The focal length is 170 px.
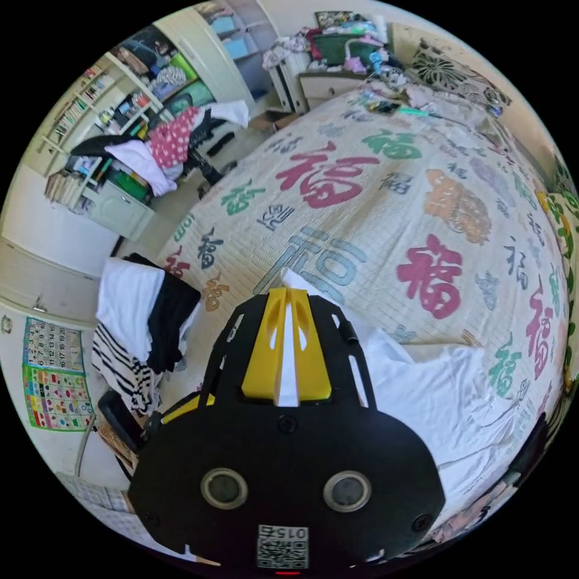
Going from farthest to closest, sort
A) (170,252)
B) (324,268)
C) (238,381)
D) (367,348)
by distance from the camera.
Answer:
(170,252)
(324,268)
(367,348)
(238,381)

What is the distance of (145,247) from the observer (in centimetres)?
123.7

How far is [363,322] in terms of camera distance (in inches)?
8.56

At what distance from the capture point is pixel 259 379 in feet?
0.204

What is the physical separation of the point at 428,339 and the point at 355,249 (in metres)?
0.173

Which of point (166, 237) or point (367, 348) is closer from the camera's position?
point (367, 348)

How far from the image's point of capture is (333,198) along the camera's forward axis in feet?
0.930

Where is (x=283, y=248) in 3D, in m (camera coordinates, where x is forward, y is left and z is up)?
(0.279, 0.007, 0.075)

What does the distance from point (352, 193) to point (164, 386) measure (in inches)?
22.79

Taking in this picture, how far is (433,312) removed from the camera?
194mm

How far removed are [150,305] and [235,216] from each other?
9.62 inches

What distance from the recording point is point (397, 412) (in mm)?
176

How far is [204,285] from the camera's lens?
0.314 meters

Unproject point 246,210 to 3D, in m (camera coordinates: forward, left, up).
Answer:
(0.334, 0.089, 0.178)

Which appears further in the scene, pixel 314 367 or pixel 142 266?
pixel 142 266

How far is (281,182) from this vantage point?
13.19 inches

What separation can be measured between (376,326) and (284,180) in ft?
1.145

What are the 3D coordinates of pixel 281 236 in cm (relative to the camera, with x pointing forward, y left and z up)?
(28.7, 1.1, 10.0)

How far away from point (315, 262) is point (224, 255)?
179mm

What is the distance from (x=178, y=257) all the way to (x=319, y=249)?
0.343m

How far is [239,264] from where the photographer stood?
0.298m

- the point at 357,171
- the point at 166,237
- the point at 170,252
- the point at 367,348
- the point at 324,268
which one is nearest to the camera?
the point at 367,348

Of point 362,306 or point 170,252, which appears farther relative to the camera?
point 170,252
